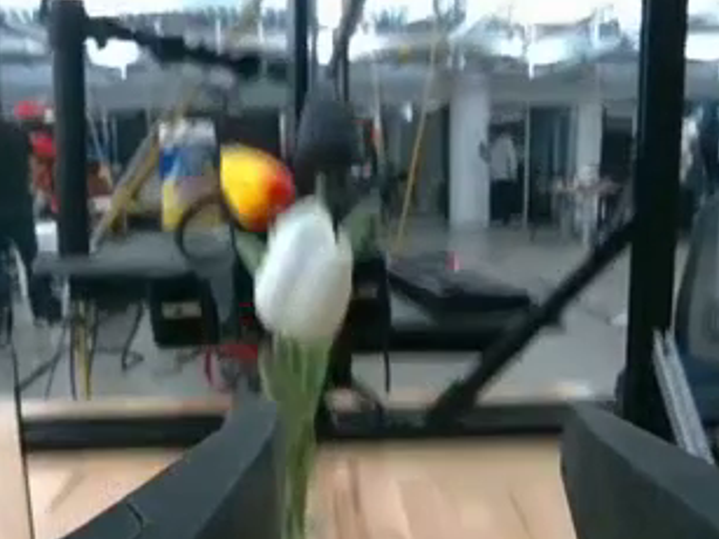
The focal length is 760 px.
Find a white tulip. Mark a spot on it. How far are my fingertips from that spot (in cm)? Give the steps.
Where the fingertips would meet: at (428, 437), depth ≈ 11.0 cm
White tulip: at (300, 289), depth ≈ 27.1 cm
Ahead = object depth − fingertip depth = 27.1 − 11.0 = 16.1 cm
Right of the fingertips ≈ -3.0 cm
Down from the fingertips ≈ -2.5 cm
Distance = √(ahead² + right² + down²) = √(16.1² + (-3.0)² + (-2.5)²) = 16.6 cm
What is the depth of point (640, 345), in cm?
80.1
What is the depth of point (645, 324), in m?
0.80
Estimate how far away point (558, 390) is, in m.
0.81
